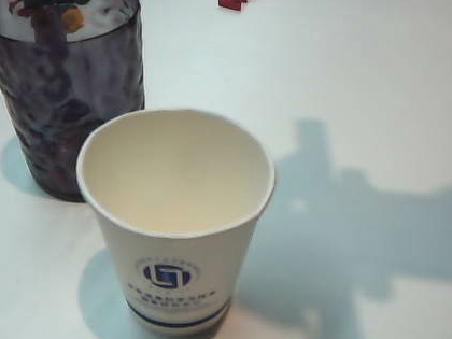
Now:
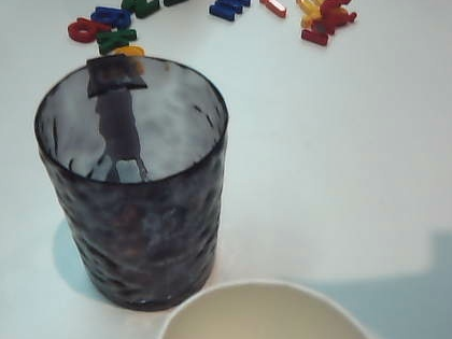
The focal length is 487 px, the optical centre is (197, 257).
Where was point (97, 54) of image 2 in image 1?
hidden
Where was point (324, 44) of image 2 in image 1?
[238, 9]
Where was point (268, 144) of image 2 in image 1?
[191, 81]
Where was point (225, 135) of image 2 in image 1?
[138, 17]
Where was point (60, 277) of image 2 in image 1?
[8, 183]
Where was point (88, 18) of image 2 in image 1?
out of view
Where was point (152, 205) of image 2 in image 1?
[79, 68]
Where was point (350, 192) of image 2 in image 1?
[262, 112]
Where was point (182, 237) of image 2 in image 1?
[109, 113]
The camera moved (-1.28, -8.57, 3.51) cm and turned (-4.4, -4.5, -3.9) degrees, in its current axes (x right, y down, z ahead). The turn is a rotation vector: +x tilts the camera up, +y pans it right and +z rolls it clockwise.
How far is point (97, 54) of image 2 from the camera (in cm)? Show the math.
Match in image 1: hidden, so can't triangulate
Depth by eye: about 37.9 cm
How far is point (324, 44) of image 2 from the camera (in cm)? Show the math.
Match in image 1: (238, 9)
Lens distortion: small
Corrected for the turn = (238, 9) rotated by (4.4, 4.5, 3.9) degrees = (299, -38)
Parallax in y = -38 - 44 = -82 px
Pixels from centre = -38 - 257 = -295 px
Depth = (focal length * move down - pixels from centre * move ahead) / parallax = (487 * (-8.57) - (-295) * 3.51) / (-82) = (-4173.59 - (-1035.45)) / (-82) = -3138.14 / (-82) = 38.3 cm
